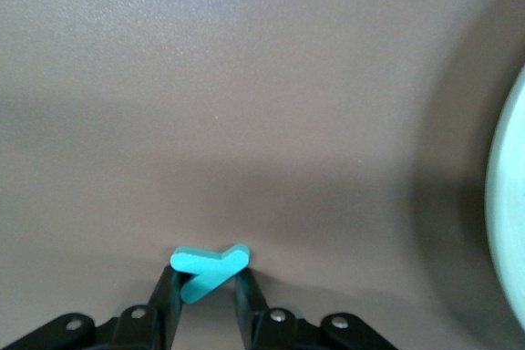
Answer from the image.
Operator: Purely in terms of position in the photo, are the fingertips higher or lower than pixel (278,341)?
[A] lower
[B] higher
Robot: B
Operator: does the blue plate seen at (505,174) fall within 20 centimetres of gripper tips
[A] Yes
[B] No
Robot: A
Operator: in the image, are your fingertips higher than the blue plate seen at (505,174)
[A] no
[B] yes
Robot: A
